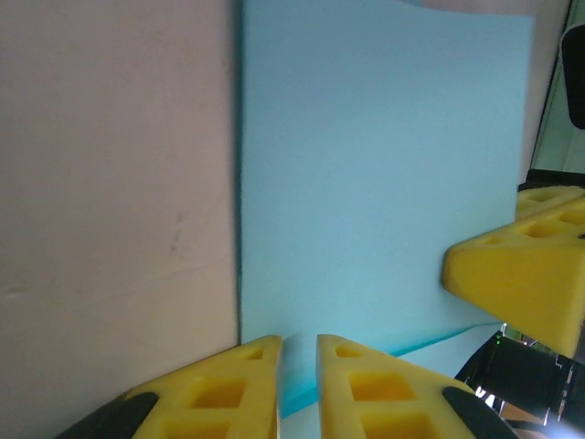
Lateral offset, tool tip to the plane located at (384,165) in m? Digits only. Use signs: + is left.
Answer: -0.024
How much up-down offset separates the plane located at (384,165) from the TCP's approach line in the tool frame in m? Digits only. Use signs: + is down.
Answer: -0.041
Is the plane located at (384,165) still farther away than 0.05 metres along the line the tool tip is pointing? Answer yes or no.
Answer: No
